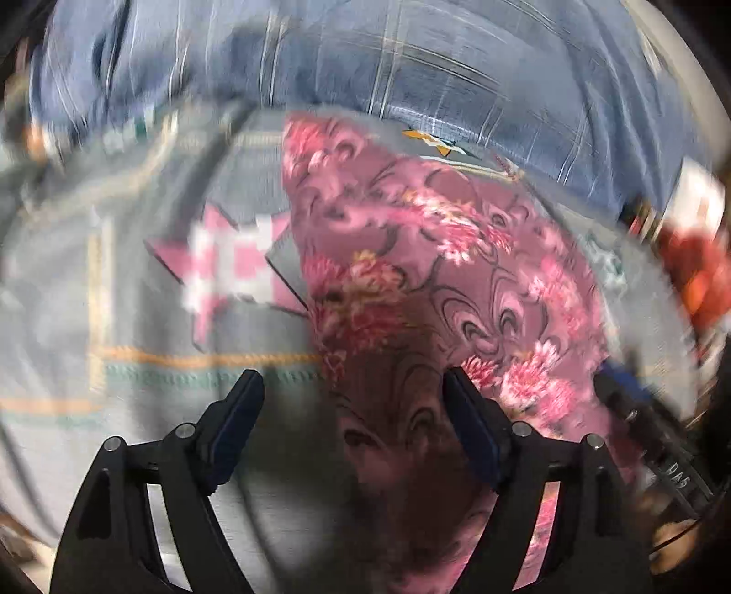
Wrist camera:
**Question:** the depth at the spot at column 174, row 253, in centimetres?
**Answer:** The depth is 13.3 cm.

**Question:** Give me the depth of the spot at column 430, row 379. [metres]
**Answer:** 0.096 m or so.

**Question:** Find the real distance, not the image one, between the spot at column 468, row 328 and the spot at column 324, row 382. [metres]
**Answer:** 0.068 m

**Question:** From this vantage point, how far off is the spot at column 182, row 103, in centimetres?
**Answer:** It's 21.8 cm away.

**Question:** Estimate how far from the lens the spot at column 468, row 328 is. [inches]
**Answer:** About 4.2 in from the camera.

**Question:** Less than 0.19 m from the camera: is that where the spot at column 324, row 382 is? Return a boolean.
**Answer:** true

